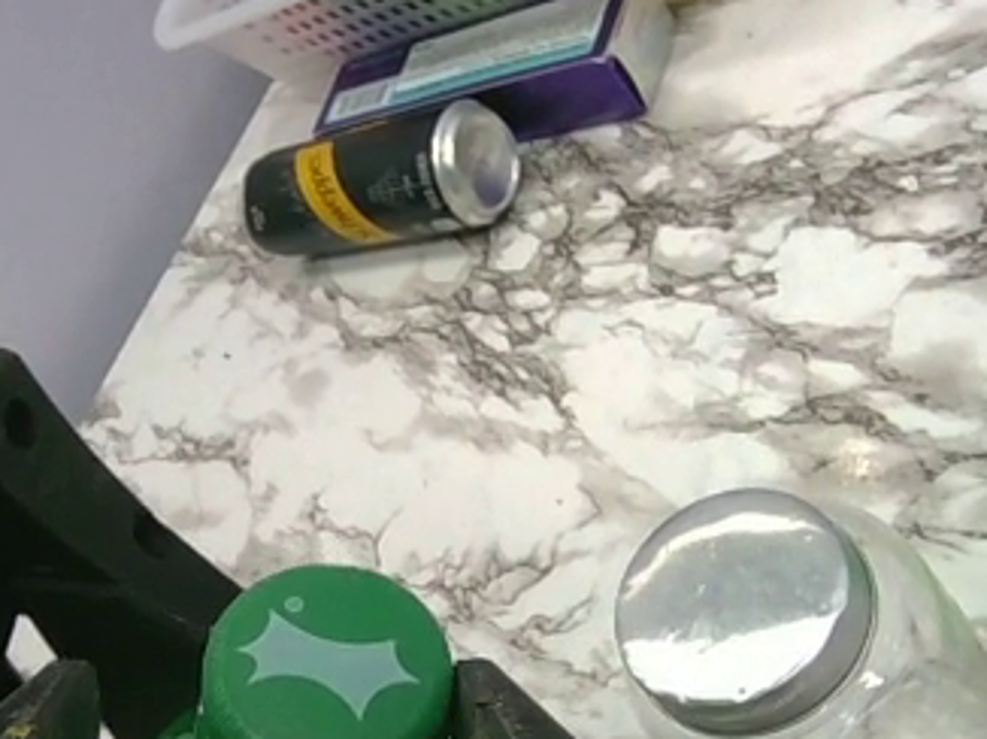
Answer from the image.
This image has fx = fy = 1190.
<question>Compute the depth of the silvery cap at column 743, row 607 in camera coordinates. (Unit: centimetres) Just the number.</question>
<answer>24.7</answer>
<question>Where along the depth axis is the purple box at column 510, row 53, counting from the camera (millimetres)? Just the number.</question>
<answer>541</answer>
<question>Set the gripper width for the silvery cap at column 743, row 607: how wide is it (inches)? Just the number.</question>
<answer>2.0</answer>
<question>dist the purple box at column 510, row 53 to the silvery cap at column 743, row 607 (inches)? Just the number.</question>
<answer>14.8</answer>
